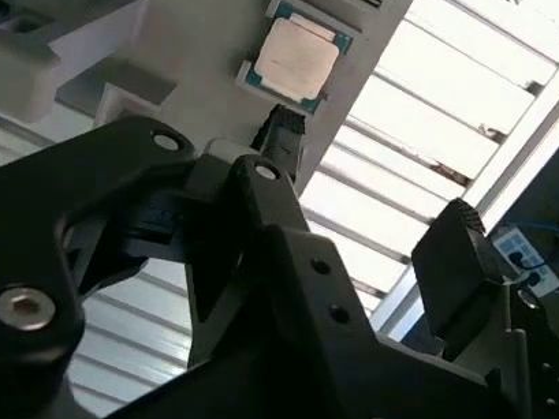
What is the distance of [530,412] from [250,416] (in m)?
0.042

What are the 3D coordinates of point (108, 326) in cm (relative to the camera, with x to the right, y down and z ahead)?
(-14.8, 10.2, 48.8)

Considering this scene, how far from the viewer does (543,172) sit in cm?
121.2

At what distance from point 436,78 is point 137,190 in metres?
0.288

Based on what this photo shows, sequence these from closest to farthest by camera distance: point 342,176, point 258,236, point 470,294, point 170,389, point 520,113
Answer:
point 170,389 < point 258,236 < point 470,294 < point 520,113 < point 342,176

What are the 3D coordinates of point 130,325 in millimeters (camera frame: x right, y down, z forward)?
(-128, 101, 485)

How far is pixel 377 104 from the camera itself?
35.7 cm

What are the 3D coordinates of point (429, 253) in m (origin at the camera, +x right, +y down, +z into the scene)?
(0.042, 0.012, 0.148)

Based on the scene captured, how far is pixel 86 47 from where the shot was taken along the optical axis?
0.276 m

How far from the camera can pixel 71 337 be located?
0.066 metres

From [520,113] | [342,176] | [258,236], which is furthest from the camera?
[342,176]

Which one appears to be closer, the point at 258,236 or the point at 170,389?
the point at 170,389

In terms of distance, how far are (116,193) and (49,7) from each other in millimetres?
304

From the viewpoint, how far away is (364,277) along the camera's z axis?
43.0 cm

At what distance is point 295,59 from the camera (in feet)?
1.077

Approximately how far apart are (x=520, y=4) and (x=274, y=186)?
280 millimetres

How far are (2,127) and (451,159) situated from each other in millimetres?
318

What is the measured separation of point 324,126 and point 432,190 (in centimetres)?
9.4

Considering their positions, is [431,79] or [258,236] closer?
[258,236]

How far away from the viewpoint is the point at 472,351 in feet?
0.362

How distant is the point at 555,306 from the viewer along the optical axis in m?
1.397

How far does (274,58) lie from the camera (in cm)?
33.0

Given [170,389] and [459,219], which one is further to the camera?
[459,219]
